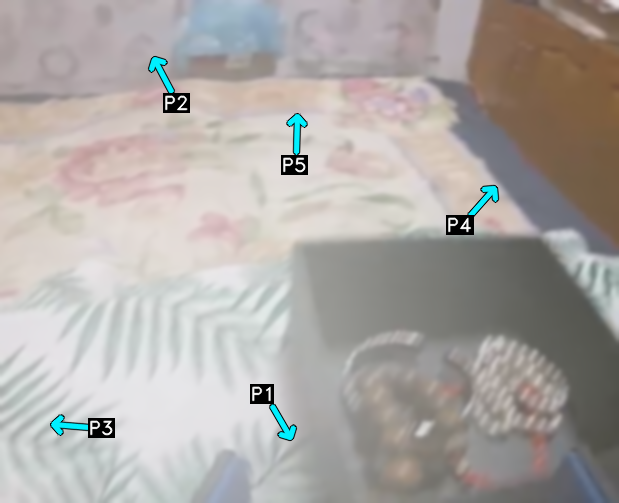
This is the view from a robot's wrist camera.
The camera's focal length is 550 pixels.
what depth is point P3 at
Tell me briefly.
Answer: It's about 0.216 m away.
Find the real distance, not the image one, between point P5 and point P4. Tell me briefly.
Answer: I'd say 0.466 m.
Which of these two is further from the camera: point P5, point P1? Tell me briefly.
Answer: That would be point P5.
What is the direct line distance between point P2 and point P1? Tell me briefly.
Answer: About 1.916 m apart.
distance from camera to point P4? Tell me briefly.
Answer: Roughly 1.034 m from the viewpoint.
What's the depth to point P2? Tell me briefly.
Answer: 1.872 m or so.
